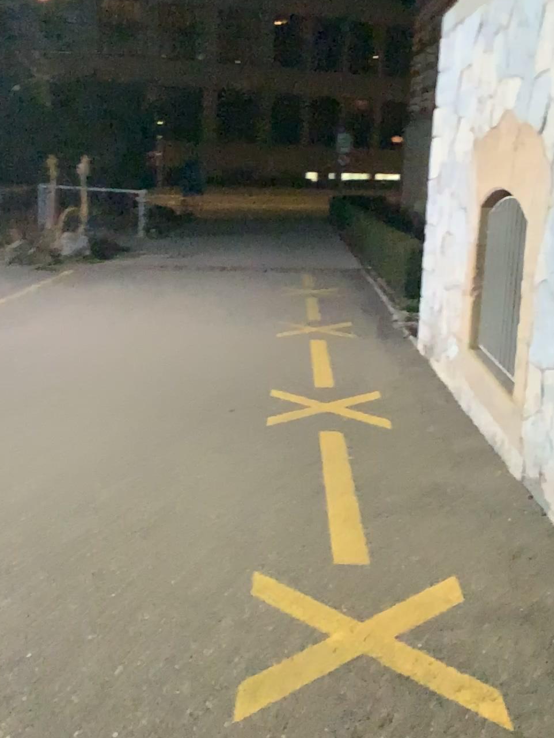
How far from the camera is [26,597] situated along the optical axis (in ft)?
11.1

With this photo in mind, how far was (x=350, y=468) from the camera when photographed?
4.84 meters

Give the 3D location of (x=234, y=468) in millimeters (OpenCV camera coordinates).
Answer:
(-228, 521, 4853)

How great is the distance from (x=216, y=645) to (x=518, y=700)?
962 mm

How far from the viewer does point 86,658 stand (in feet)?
9.75

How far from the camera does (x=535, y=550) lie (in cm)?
381

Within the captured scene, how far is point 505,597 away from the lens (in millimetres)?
3409

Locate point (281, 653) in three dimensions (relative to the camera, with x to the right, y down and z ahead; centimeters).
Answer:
(1, 91, 300)

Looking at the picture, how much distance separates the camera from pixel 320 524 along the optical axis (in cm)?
412

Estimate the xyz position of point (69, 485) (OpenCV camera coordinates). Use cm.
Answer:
(-102, 57, 455)

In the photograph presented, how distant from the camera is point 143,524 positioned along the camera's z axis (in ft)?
13.4

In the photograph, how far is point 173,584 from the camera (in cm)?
350

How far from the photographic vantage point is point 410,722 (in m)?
2.64
